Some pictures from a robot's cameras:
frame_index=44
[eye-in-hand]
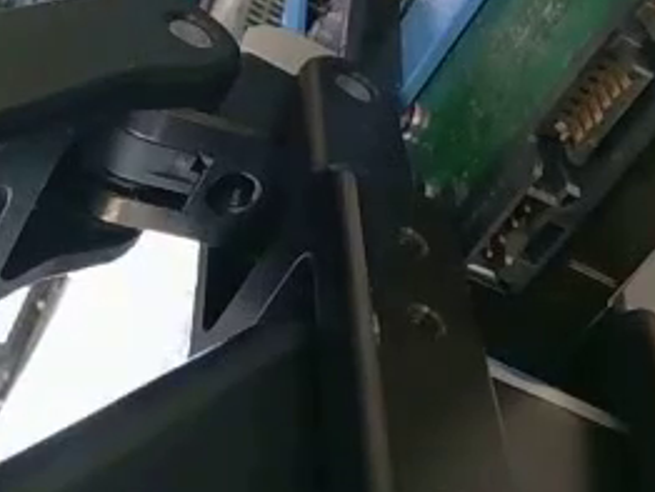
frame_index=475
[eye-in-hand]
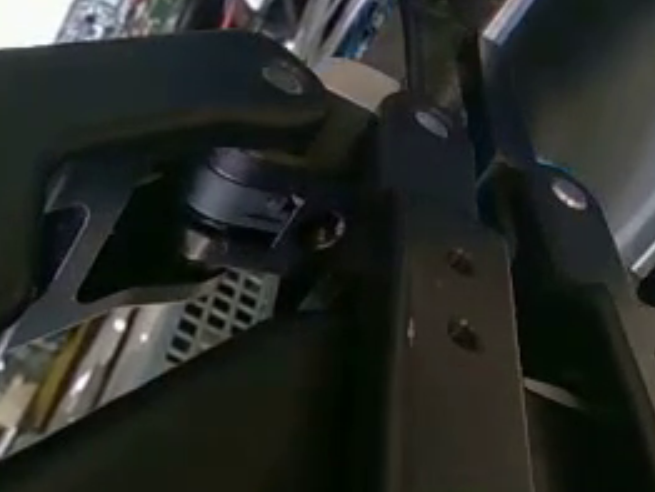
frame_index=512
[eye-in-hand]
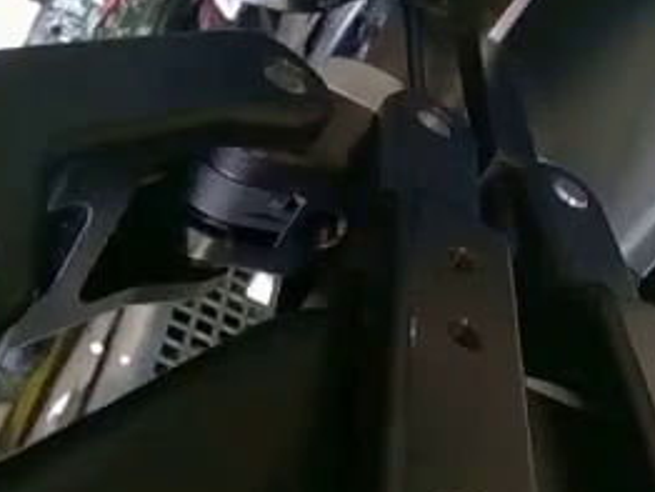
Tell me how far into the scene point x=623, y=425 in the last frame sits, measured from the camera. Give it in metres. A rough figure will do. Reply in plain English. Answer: 0.09 m, roughly.
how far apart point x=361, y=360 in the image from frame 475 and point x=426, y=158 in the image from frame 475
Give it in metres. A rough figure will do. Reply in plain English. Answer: 0.03 m or so.
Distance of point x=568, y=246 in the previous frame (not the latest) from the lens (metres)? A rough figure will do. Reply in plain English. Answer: 0.11 m, roughly.
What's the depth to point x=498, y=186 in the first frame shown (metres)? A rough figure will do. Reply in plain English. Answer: About 0.11 m from the camera.
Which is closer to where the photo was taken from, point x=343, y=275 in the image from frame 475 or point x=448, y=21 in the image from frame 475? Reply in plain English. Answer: Point x=343, y=275 in the image from frame 475 sits closer.
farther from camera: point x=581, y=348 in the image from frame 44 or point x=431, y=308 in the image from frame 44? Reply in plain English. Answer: Point x=581, y=348 in the image from frame 44 is the farther one.
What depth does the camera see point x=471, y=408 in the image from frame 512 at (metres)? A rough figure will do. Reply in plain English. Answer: 0.08 m from the camera.
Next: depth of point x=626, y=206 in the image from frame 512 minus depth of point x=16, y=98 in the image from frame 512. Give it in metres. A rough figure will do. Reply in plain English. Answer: About 0.11 m.
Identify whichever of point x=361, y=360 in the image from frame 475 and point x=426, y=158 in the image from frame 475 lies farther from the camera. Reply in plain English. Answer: The more distant is point x=426, y=158 in the image from frame 475.
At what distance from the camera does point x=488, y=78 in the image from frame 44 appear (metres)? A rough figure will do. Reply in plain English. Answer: I'd estimate 0.12 m.
